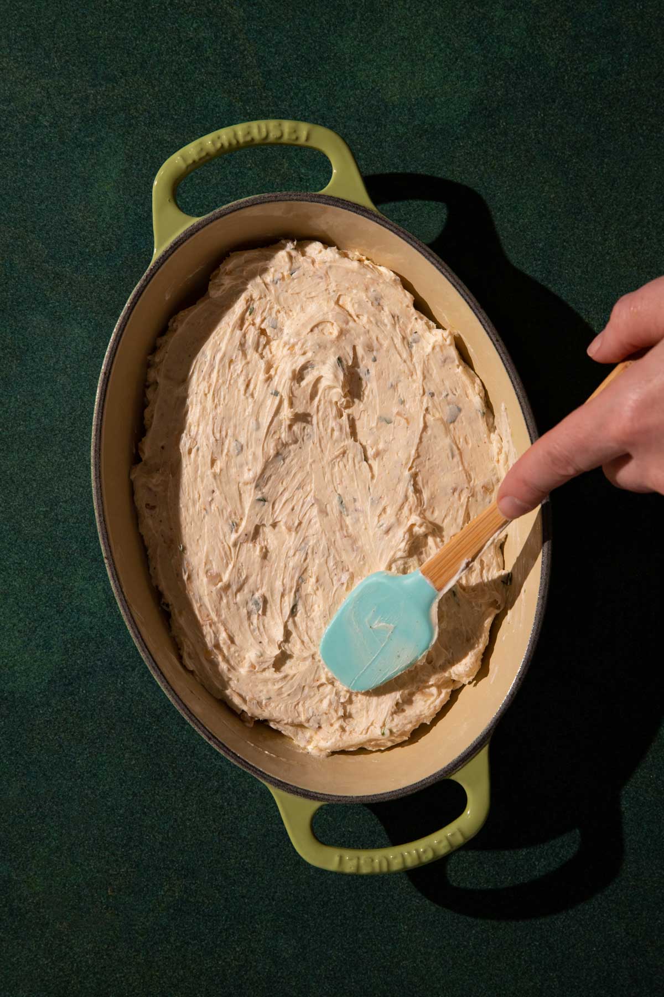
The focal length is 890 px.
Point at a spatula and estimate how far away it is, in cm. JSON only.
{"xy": [404, 605], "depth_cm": 33.3}
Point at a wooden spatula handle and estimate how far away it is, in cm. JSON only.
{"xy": [480, 528], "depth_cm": 33.1}
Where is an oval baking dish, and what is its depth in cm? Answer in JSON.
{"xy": [128, 551], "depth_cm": 34.0}
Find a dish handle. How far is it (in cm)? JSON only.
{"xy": [395, 852], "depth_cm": 33.5}
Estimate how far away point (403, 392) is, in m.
0.35
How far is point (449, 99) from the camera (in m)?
0.38
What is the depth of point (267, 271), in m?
0.35
